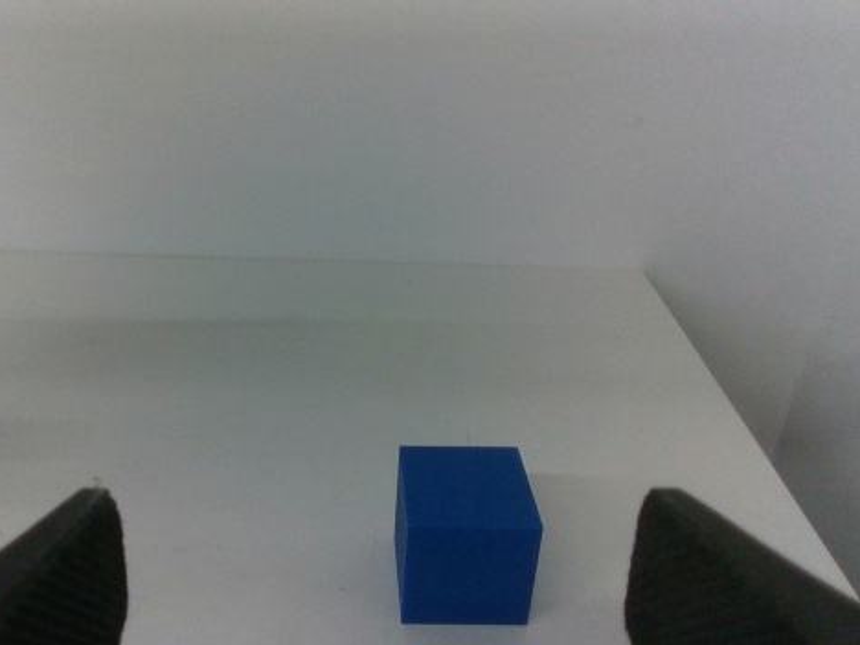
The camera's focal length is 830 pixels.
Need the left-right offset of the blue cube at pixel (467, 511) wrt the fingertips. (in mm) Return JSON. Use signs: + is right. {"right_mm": 44}
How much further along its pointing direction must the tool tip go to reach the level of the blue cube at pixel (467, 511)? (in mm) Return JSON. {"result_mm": 168}
